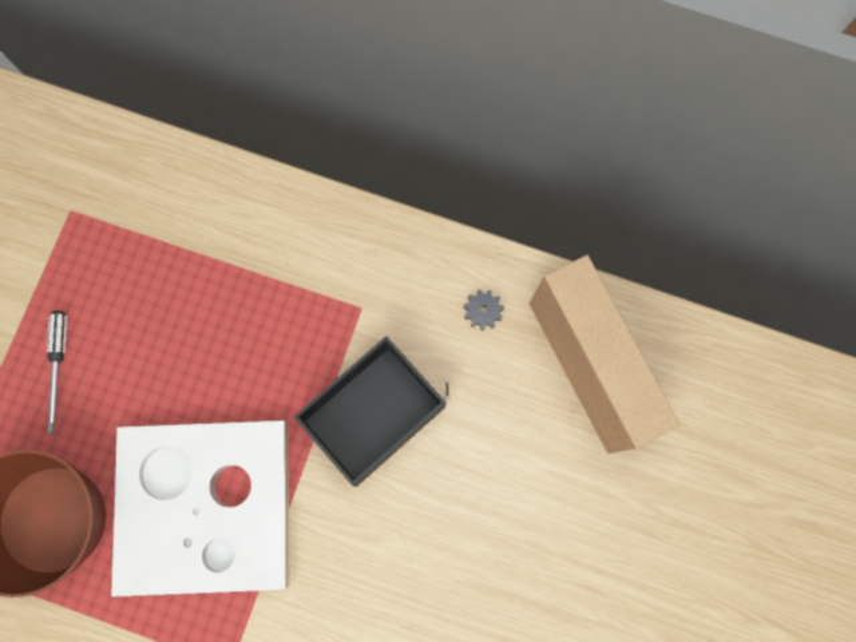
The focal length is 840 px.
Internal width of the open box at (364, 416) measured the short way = 8.1 cm
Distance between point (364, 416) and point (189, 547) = 21.0 cm
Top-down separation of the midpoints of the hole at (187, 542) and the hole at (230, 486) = 6.6 cm
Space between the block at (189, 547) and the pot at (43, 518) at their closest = 1.1 cm
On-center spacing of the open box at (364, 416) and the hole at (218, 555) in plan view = 20.1 cm
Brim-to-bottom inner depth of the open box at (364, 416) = 5.0 cm
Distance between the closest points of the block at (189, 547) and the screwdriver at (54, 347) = 6.8 cm
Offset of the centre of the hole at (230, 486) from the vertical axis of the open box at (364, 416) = 15.5 cm
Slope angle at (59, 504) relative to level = 0 degrees
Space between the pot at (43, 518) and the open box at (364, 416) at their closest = 19.7 cm
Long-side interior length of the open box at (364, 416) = 11.2 cm
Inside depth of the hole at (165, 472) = 1.3 cm
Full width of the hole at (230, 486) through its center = 4.2 cm
